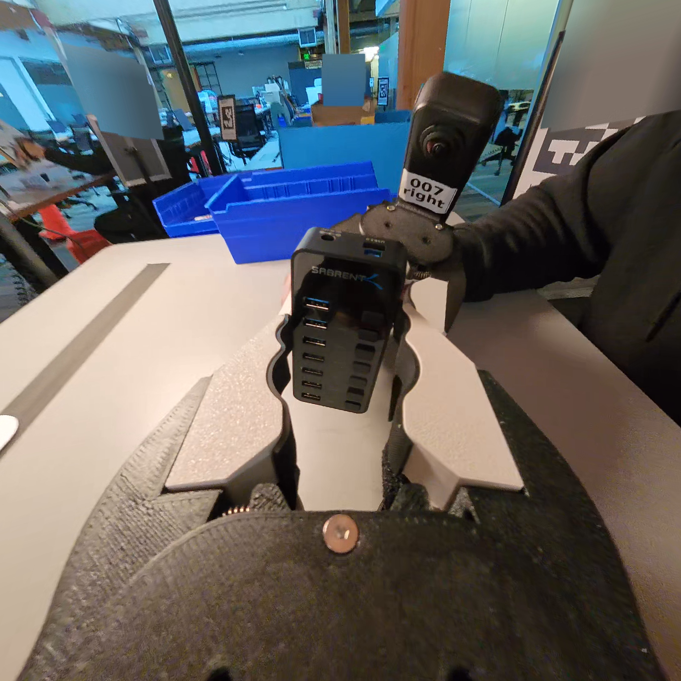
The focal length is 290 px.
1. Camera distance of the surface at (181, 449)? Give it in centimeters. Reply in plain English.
From the lens, the surface at (181, 449) is about 6.9 cm away.
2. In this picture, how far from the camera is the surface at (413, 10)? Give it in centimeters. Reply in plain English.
The camera sees the surface at (413, 10) at a depth of 118.1 cm.
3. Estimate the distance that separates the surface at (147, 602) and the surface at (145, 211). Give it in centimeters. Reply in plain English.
The distance separating the surface at (147, 602) and the surface at (145, 211) is roughly 226.7 cm.
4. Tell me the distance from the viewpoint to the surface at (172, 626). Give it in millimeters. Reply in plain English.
Measured from the camera, the surface at (172, 626) is 41 mm away.
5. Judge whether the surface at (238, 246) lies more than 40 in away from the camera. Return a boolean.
False
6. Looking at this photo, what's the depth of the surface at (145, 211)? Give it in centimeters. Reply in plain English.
The surface at (145, 211) has a depth from the camera of 178.1 cm.
